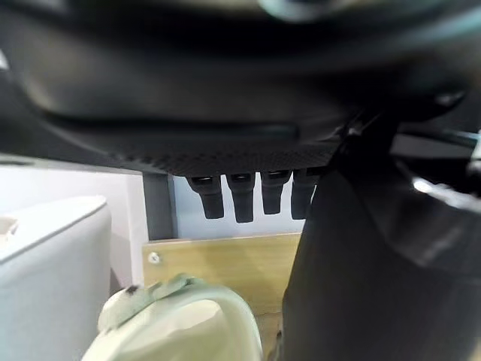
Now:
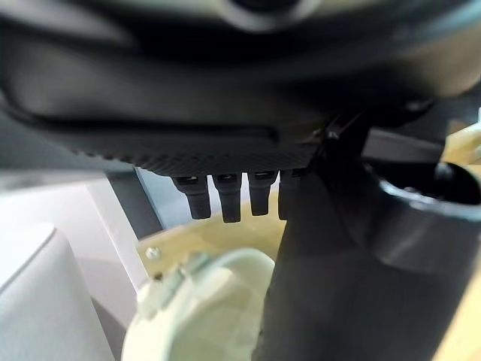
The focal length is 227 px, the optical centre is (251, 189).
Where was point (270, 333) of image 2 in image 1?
on the gripper
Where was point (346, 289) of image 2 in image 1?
on the gripper
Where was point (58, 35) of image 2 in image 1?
on the gripper
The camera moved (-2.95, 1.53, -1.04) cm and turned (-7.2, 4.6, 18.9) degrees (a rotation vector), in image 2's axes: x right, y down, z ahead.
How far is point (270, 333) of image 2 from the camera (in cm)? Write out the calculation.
Same point in image 1: it moves with the camera, so can't triangulate
Depth: about 9.2 cm
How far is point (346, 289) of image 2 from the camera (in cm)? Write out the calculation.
Same point in image 1: it moves with the camera, so can't triangulate
Depth: about 6.9 cm
